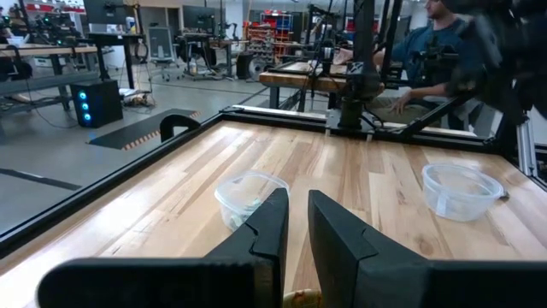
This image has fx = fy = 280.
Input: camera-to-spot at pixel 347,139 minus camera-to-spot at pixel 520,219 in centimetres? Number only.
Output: 29.6
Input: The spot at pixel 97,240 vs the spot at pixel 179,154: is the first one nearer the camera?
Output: yes
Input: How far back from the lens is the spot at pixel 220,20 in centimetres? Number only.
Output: 487.3
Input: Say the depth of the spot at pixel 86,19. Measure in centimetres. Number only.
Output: 328.5
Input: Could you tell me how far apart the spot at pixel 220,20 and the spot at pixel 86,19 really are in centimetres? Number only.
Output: 217.6
